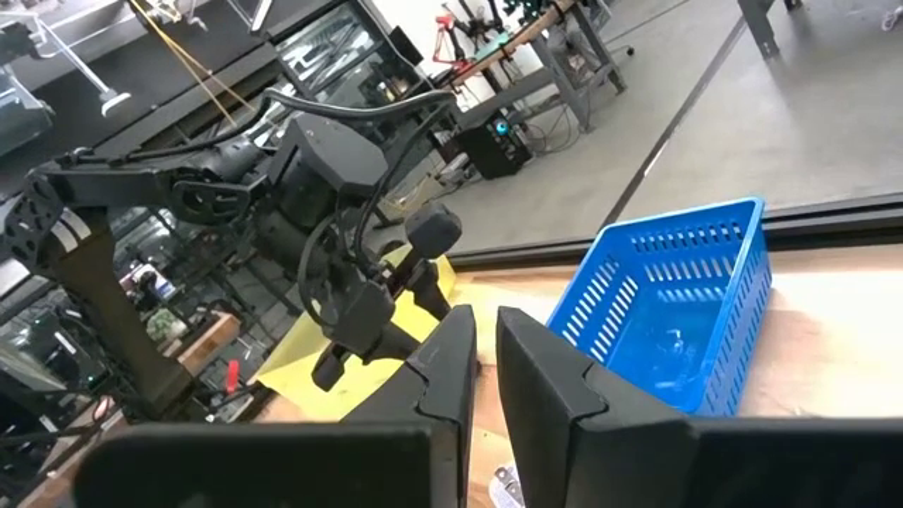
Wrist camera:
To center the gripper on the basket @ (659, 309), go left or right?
right

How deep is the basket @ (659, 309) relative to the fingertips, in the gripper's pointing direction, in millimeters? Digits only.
200

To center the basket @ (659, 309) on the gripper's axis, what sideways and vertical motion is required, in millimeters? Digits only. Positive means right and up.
(141, -100)

